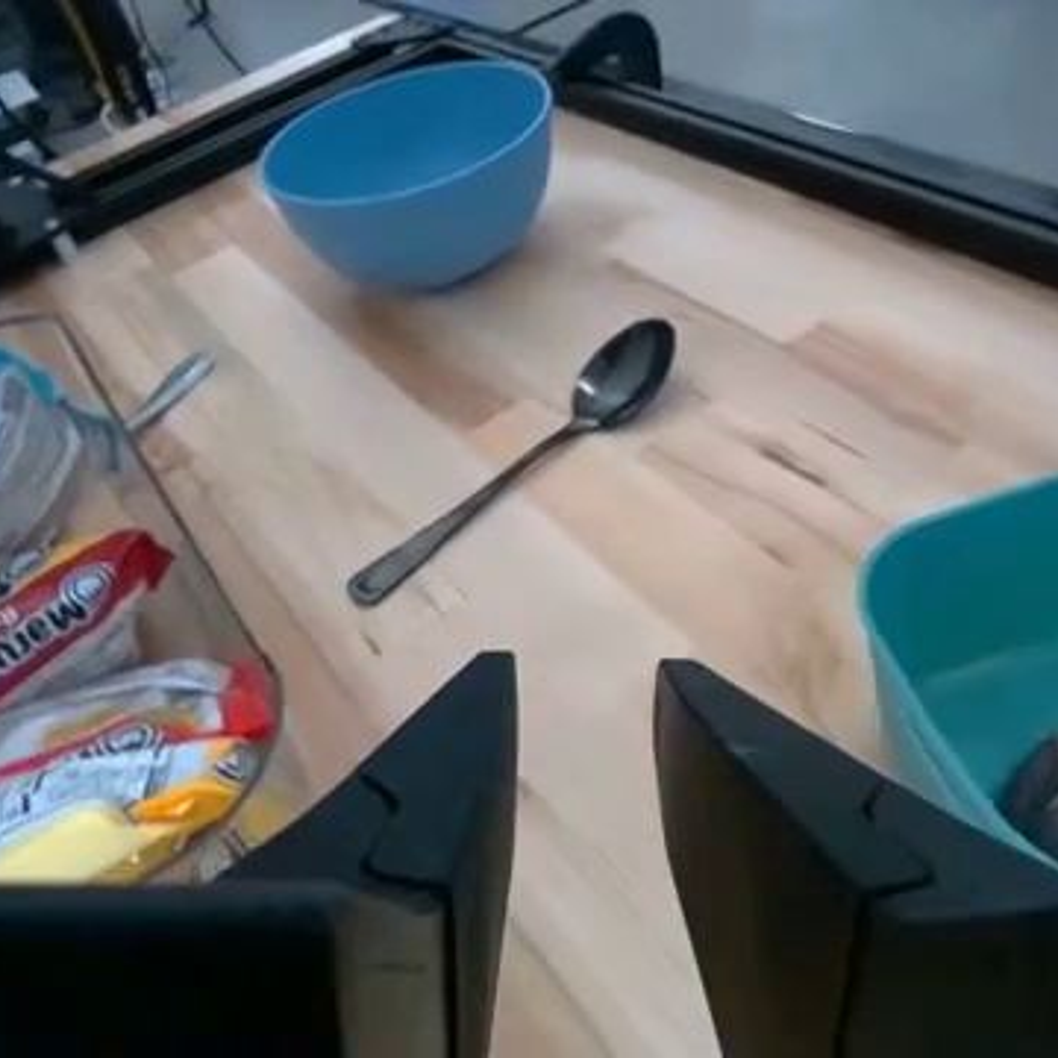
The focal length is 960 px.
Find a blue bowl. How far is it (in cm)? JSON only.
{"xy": [430, 145], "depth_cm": 52.8}
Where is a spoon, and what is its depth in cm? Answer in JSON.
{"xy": [627, 368], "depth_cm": 38.8}
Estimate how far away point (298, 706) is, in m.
0.33
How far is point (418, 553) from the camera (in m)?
0.36
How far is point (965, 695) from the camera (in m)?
0.27
